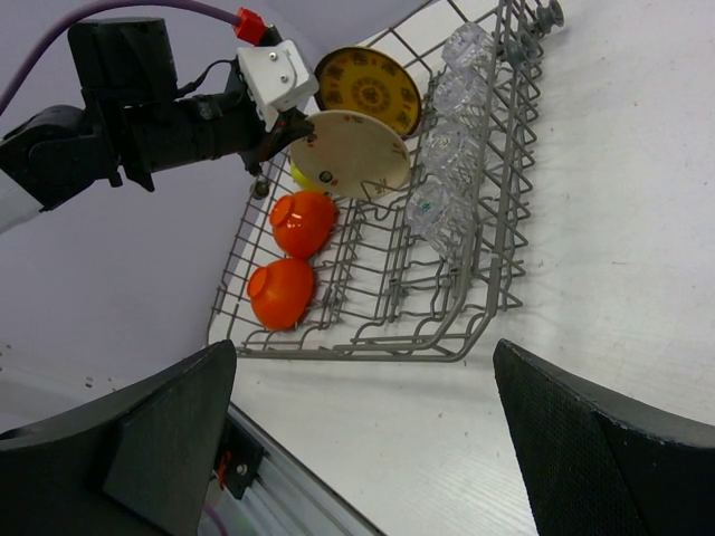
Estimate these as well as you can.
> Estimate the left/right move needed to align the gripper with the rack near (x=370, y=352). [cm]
Should be 0.5 cm to the right.
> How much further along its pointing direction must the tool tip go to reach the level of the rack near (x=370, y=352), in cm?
16.5 cm forward.
